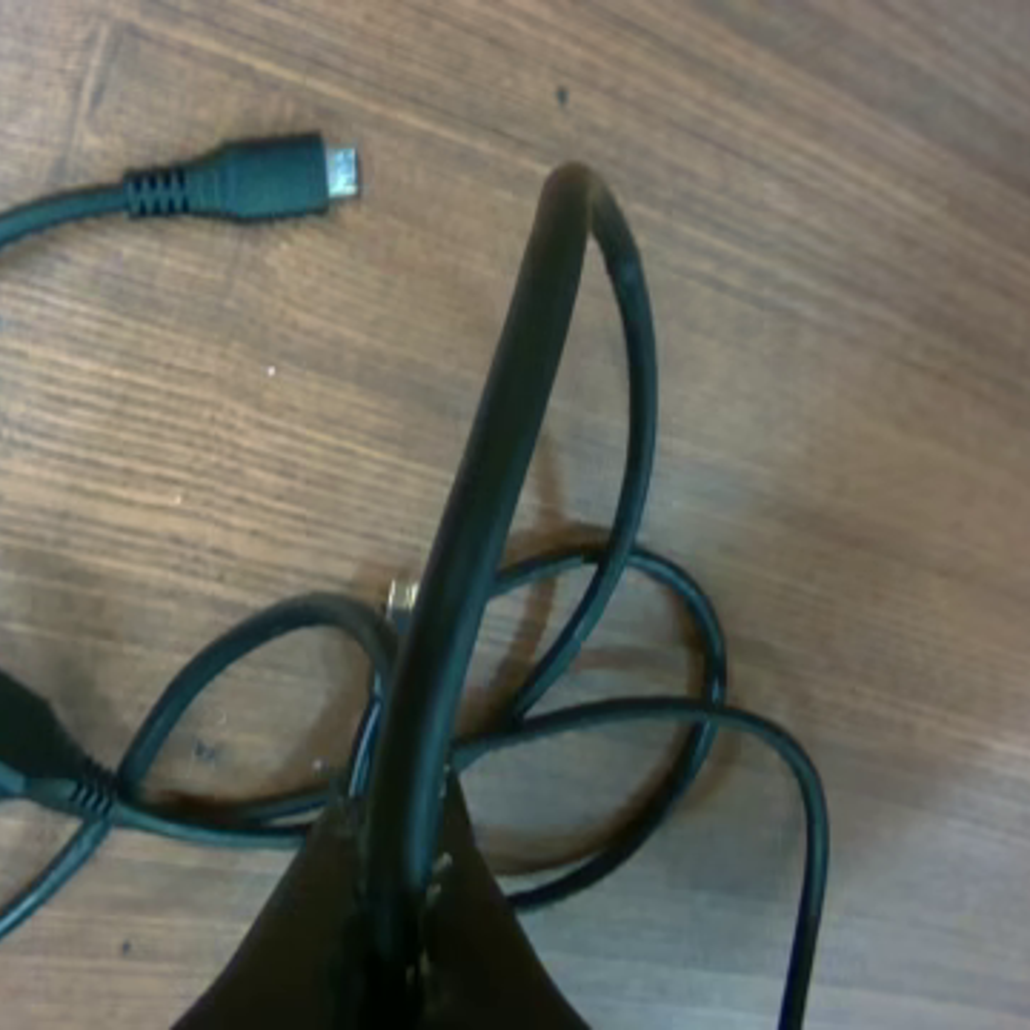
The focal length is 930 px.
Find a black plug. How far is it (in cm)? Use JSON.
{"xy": [278, 175], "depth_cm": 18.1}
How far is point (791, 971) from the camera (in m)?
0.28
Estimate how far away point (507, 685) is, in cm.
23.0
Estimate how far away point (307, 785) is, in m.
0.22
